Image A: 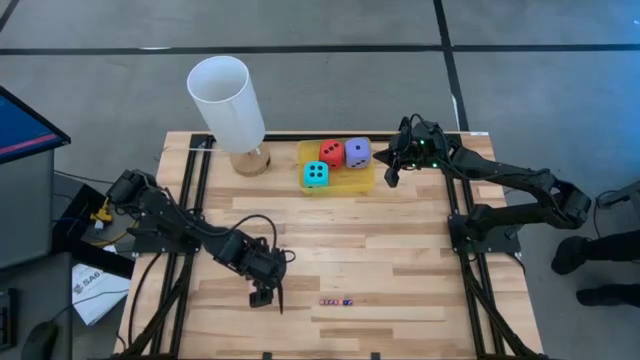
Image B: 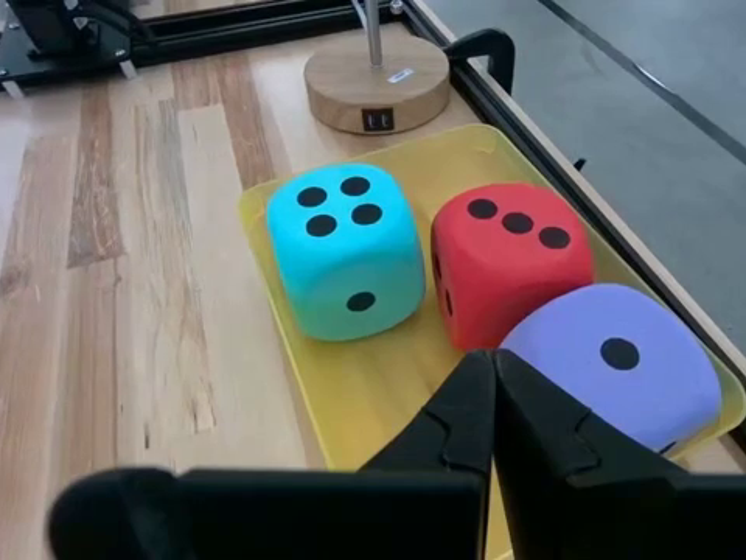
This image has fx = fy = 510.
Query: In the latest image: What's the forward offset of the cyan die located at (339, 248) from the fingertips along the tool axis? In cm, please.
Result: approx. 16.1 cm
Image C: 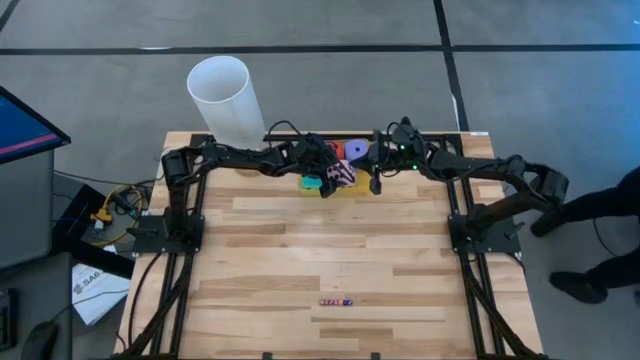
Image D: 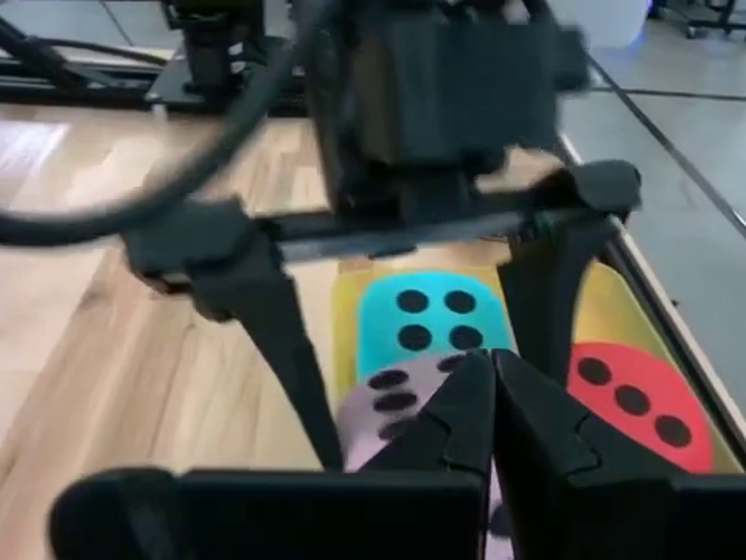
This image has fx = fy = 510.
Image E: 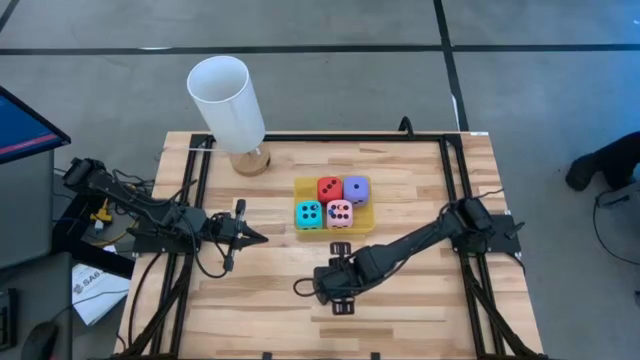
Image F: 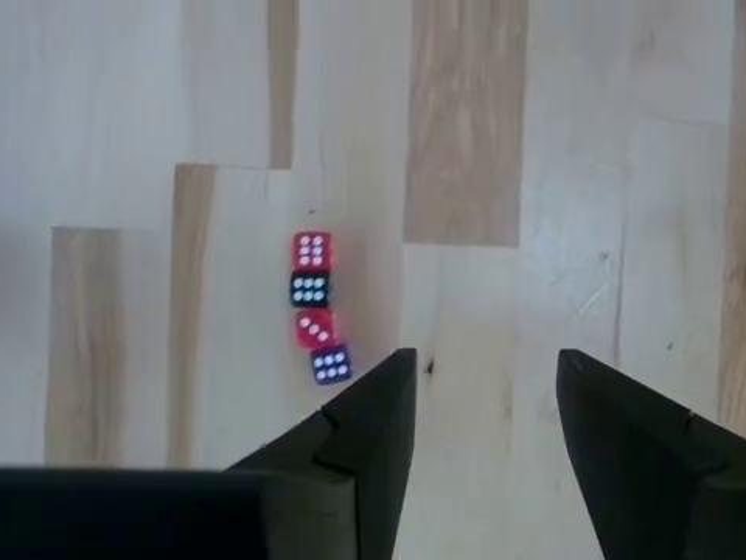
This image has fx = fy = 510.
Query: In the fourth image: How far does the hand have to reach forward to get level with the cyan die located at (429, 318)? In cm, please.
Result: approx. 14.5 cm
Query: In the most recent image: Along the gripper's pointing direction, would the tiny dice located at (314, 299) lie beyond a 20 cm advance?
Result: no
